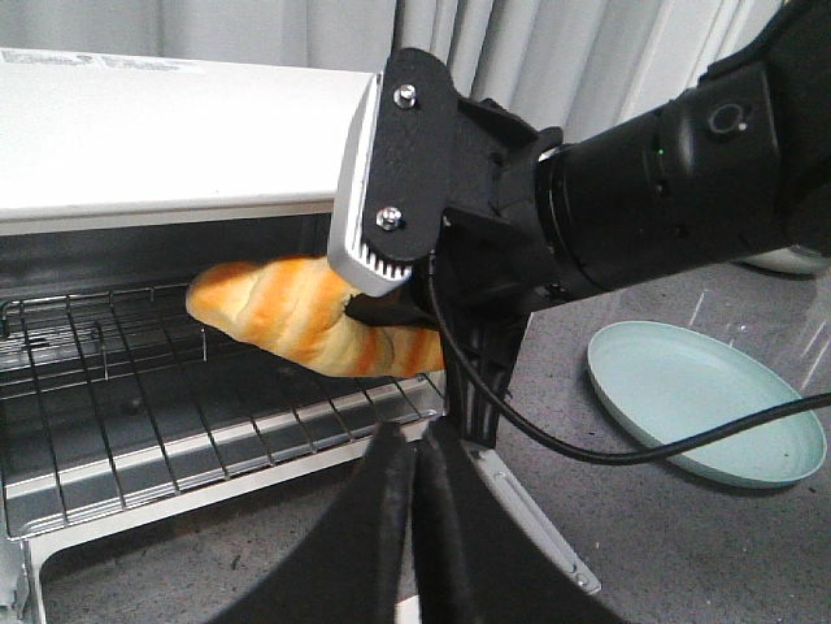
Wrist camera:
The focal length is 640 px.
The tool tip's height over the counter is nine inches.
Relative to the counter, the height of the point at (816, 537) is zero inches.
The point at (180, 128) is eight inches above the counter.
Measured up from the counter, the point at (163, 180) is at eight inches.
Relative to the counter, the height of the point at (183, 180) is eight inches.
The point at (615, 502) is zero inches above the counter.
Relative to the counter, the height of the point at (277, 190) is eight inches.
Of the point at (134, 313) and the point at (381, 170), the point at (381, 170) is higher.
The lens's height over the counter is thirteen inches.
